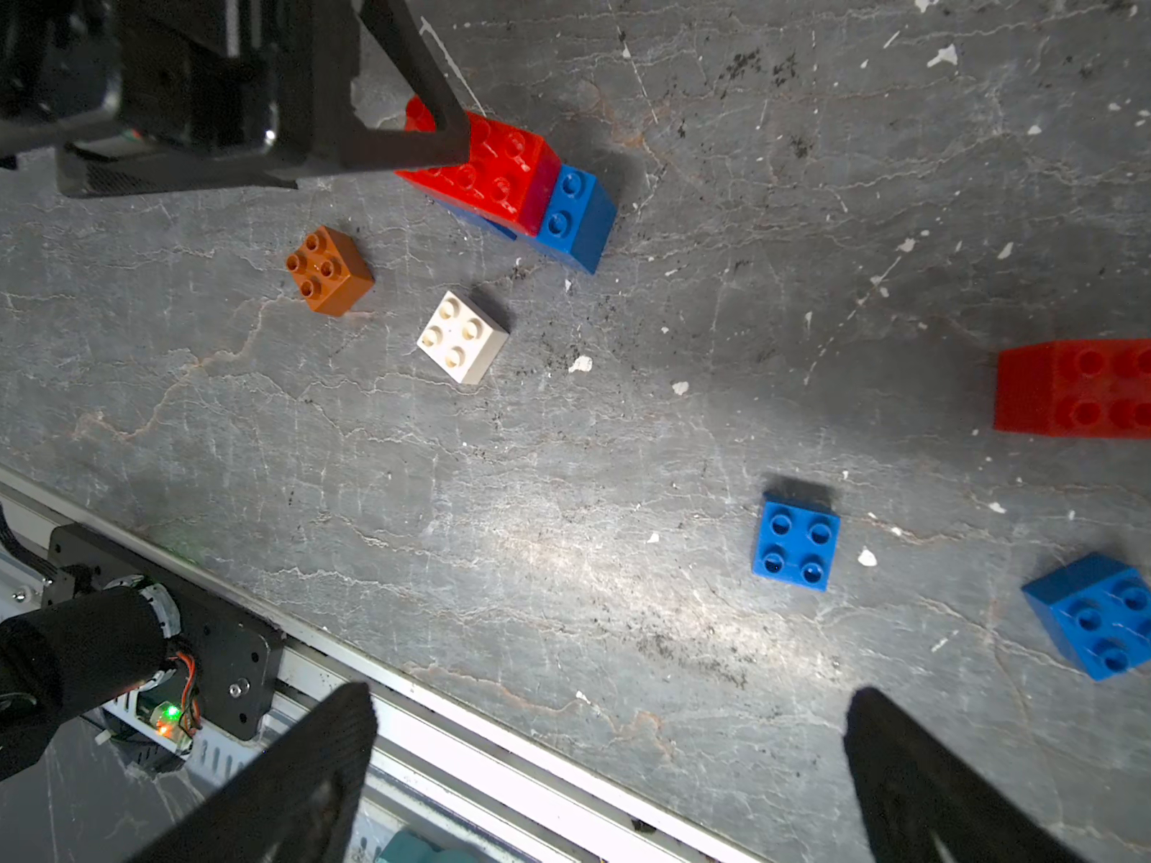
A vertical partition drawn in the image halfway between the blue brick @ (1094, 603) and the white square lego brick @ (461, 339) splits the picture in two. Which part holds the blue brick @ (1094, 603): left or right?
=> right
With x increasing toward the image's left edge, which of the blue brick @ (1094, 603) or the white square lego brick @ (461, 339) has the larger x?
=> the white square lego brick
